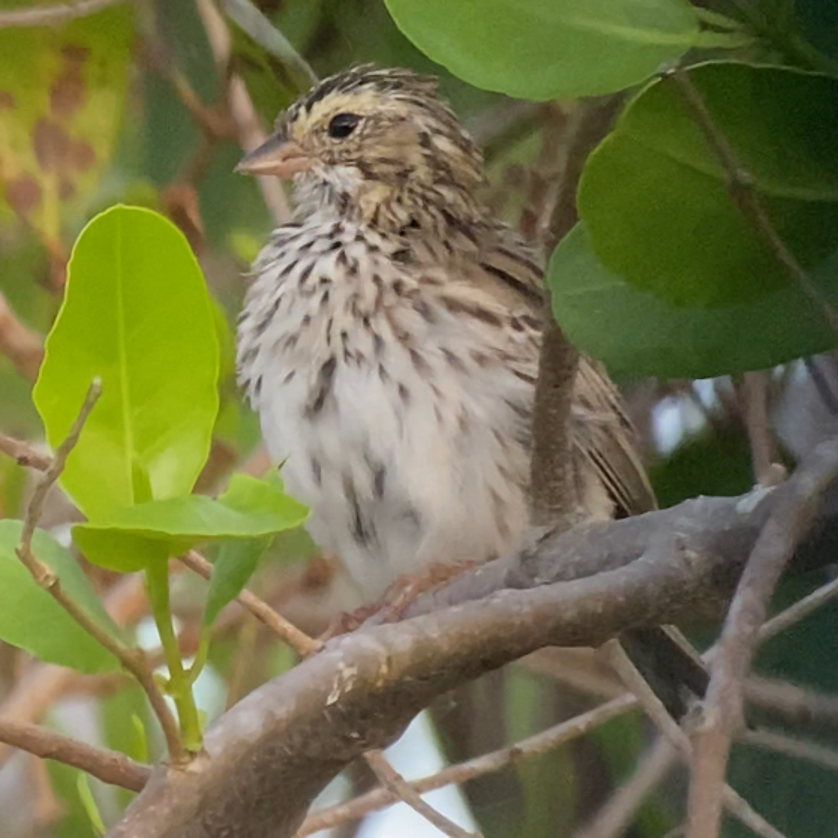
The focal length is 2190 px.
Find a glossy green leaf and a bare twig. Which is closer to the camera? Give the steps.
Glossy green leaf: pixel (44, 68), depth: about 41.2 cm
Bare twig: pixel (556, 345), depth: about 31.9 cm
Compare the depths: 31.9 < 41.2
Closer to the camera: bare twig
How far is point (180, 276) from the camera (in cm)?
28.6
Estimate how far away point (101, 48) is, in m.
0.408
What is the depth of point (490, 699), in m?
0.413
